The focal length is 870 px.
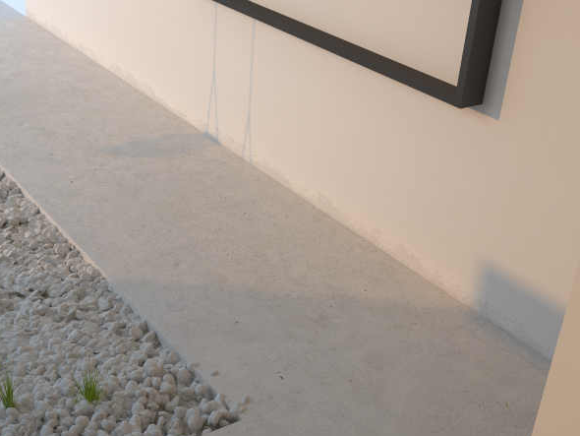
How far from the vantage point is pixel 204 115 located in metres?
4.58

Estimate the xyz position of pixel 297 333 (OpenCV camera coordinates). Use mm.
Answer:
(25, 403, 3026)

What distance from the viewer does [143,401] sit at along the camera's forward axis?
2613 millimetres

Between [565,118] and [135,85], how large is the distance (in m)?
3.06

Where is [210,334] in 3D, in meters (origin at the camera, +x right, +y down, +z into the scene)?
(-0.27, 0.40, 2.98)

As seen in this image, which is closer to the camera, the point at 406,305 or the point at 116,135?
the point at 406,305

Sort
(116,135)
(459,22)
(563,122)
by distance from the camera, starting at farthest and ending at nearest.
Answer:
(116,135)
(459,22)
(563,122)

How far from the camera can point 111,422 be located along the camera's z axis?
2.51 m

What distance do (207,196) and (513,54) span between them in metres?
1.60

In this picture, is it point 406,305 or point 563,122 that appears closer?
point 563,122

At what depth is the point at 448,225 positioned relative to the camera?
3.26m

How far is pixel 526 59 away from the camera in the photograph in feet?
9.26

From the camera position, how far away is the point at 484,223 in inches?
123

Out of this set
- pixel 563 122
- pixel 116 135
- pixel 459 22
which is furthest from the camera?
pixel 116 135

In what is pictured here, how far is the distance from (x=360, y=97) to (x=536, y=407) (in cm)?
141

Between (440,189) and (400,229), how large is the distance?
0.30 meters

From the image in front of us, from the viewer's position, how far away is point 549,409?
1.94 meters

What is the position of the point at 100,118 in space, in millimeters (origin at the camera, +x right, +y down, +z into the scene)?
(-1032, -541, 4713)

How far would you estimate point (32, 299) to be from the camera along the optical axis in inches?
123

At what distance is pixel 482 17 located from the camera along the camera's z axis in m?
2.83

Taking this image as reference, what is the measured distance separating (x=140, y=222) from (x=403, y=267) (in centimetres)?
112

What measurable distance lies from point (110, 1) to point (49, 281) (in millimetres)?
2508

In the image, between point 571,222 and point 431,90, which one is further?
point 431,90
